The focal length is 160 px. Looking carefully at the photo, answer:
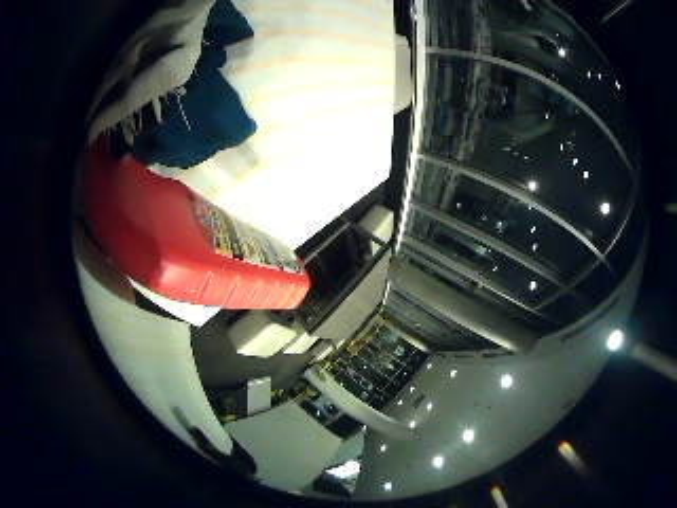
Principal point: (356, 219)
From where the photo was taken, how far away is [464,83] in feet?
6.370

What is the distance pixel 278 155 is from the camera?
31.3cm

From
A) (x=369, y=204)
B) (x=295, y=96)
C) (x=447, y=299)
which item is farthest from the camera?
(x=447, y=299)

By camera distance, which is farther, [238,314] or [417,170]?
[417,170]

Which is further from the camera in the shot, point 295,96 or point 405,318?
point 405,318

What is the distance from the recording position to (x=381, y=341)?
5314 millimetres

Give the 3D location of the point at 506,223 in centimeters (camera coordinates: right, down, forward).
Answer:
(280.0, 25.3, 239.6)

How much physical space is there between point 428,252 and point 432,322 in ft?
9.744

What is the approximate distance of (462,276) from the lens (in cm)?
266.1

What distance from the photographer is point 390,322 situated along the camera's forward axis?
5306 millimetres

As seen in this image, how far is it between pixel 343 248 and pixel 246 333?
1400mm

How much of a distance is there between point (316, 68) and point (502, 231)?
3.769m

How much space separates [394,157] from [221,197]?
224.5cm

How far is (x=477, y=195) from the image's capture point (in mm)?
2653

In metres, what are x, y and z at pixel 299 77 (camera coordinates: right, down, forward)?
(-0.134, -0.283, 0.262)

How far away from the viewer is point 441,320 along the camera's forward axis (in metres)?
3.823

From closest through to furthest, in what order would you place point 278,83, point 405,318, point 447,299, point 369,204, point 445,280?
point 278,83 < point 369,204 < point 447,299 < point 445,280 < point 405,318

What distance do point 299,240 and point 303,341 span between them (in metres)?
2.396

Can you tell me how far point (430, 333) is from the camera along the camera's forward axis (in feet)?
13.668

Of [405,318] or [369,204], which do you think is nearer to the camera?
[369,204]

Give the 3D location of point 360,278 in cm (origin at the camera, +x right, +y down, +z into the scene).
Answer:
(-1.0, 55.1, 123.1)

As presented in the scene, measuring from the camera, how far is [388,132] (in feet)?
2.033

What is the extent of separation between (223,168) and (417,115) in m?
1.846
